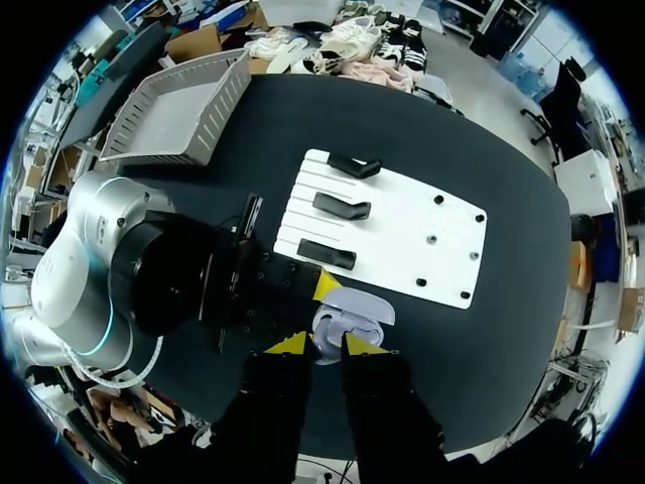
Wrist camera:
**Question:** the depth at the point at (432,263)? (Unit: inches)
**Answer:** The point at (432,263) sits about 10.6 inches away.

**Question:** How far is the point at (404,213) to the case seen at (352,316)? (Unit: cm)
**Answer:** Around 19.1 centimetres.

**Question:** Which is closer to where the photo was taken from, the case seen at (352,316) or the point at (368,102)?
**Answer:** The case seen at (352,316), by the look of it.

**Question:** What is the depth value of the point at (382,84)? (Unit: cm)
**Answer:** About 45.8 centimetres.

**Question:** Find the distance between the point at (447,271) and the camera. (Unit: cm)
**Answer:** Maybe 26.8 centimetres.

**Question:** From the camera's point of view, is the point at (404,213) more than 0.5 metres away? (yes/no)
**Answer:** no

